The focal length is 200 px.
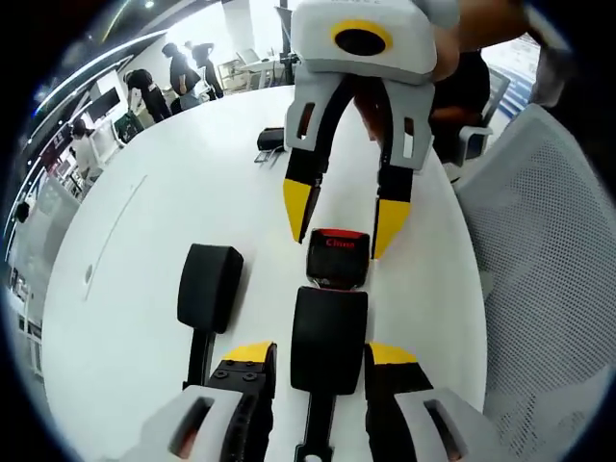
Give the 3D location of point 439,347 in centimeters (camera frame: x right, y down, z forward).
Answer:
(10.4, 8.9, 13.5)

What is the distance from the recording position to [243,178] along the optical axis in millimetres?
248

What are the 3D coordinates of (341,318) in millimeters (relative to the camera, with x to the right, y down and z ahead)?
(15, 49, 127)

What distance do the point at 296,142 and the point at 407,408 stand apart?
0.501 ft

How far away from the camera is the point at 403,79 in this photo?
0.084 m

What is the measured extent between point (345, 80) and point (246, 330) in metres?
0.203

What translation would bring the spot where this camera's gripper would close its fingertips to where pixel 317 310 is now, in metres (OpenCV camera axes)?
(-0.004, -0.014, 0.015)

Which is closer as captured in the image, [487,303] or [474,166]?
[487,303]

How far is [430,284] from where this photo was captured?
165 mm

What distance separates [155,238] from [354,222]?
10.06 inches

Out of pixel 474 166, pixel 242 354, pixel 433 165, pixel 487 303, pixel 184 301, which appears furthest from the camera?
pixel 433 165

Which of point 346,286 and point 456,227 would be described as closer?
point 346,286

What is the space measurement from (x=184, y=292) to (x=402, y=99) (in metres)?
0.217

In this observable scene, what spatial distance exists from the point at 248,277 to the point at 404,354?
145mm

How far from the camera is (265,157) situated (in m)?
0.268

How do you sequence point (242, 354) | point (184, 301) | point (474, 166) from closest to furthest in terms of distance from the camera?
point (242, 354) < point (184, 301) < point (474, 166)

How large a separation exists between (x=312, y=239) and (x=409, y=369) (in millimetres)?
120

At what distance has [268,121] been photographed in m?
0.336

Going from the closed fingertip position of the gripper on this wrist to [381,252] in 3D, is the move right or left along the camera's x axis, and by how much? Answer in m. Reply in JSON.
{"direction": "right", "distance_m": 0.043}

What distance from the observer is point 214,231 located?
0.678ft

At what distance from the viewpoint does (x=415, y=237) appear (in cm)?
19.0

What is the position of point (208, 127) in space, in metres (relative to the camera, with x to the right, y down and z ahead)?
(-0.252, -0.269, 0.364)

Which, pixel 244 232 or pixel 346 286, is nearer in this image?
pixel 346 286

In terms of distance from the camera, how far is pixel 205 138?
33.3cm

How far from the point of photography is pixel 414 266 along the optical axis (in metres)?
0.175

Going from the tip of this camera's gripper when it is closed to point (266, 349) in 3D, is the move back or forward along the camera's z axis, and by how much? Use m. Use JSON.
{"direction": "back", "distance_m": 0.022}

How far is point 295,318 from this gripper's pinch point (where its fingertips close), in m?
0.025
